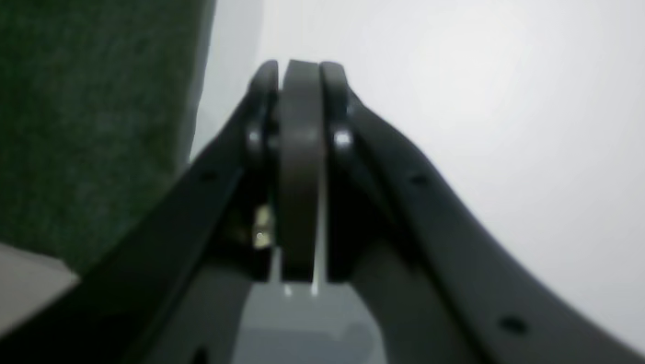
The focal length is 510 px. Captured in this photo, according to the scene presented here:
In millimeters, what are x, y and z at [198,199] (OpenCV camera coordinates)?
(-19, 3, 78)

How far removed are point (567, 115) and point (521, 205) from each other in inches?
1.27

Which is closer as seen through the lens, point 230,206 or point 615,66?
point 230,206

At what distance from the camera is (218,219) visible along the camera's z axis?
74mm

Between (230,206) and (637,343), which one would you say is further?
(637,343)

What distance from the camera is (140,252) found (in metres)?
0.068

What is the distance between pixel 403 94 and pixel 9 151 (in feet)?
0.439

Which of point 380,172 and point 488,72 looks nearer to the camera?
point 380,172

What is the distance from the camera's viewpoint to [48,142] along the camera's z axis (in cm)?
16.4

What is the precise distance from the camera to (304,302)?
0.175m

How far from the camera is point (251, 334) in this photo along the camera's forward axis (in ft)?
0.581

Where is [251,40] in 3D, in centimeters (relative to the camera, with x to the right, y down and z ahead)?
(-2.5, -5.1, 17.6)

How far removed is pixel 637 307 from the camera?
0.524ft

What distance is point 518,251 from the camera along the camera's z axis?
16.4 cm

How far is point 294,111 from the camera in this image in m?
0.093

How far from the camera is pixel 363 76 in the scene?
0.560ft

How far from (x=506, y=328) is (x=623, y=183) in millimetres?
126

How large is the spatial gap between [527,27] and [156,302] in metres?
0.151

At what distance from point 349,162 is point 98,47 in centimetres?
11.5

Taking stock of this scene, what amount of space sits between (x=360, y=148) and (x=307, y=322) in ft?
0.324

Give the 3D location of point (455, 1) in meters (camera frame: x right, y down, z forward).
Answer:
(0.045, -0.061, 0.167)
